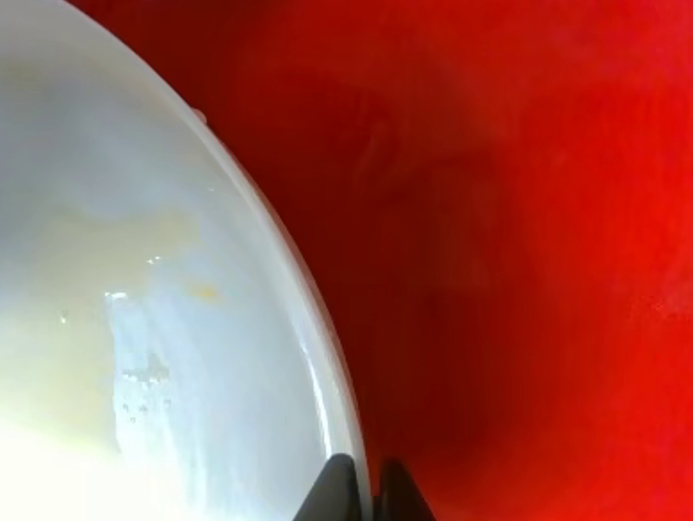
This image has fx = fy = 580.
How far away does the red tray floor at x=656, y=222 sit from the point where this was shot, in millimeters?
Approximately 86 millimeters.
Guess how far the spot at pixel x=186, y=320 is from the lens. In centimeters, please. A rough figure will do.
Approximately 11 centimeters.
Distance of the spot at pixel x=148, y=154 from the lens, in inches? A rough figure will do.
Approximately 4 inches.
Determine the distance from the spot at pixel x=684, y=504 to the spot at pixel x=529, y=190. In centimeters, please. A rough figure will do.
Approximately 6 centimeters.
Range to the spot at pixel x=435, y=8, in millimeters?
Approximately 93 millimeters.
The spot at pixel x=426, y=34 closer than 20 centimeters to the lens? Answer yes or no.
Yes.
